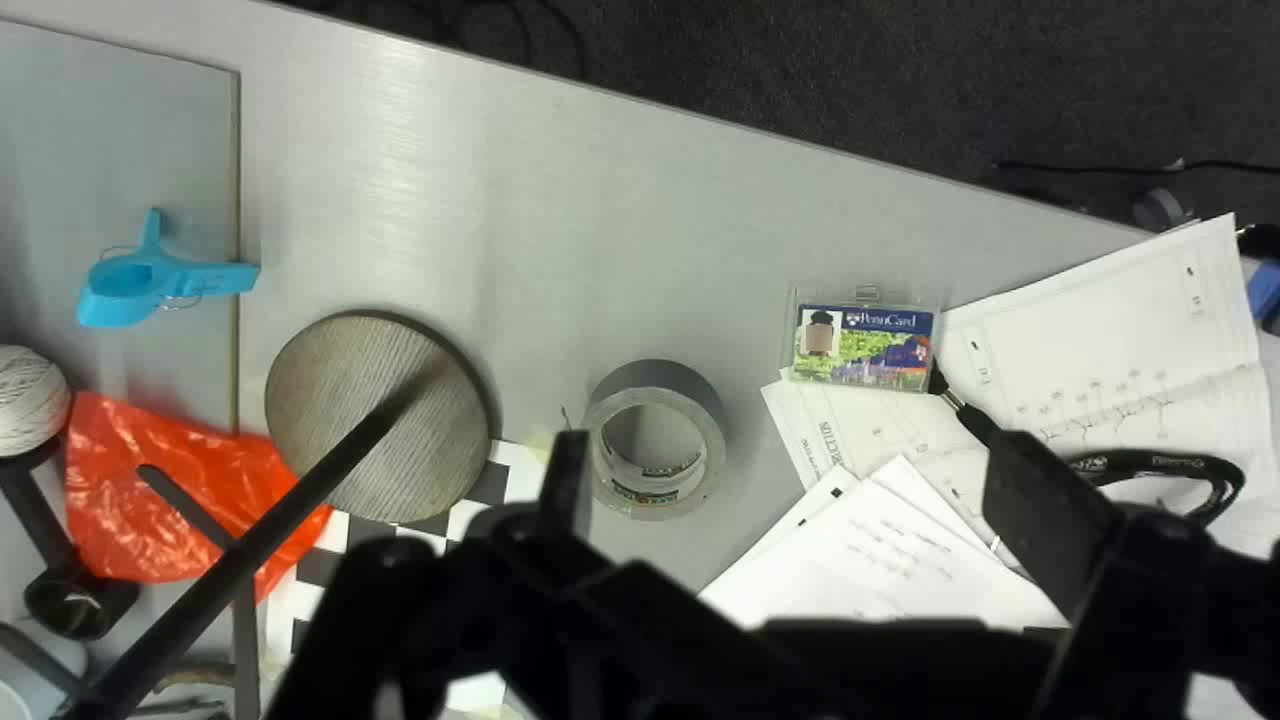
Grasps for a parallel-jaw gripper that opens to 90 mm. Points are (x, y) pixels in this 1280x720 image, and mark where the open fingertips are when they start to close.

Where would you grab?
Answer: [[88, 241], [165, 335]]

